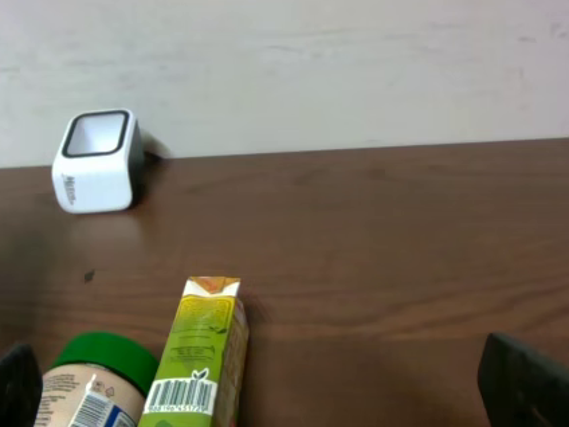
Is the camera more than 90 cm away from the point at (130, 238)?

Nope.

The point at (220, 152) vs the point at (291, 329): how much deeper into the scene is the first?

The point at (220, 152) sits deeper in the scene than the point at (291, 329), by 29.2 cm.

Find the depth of the point at (340, 388).

The scene depth at the point at (340, 388) is 28.0 cm.

Estimate, in the real 3D scene, the distance from the point at (291, 329) to the point at (220, 152).

The point at (220, 152) lies at a distance from the point at (291, 329) of about 35.3 cm.

Which is the closer of the two, the point at (79, 400) or the point at (490, 66)?

Of the point at (79, 400) and the point at (490, 66), the shallower in depth is the point at (79, 400).

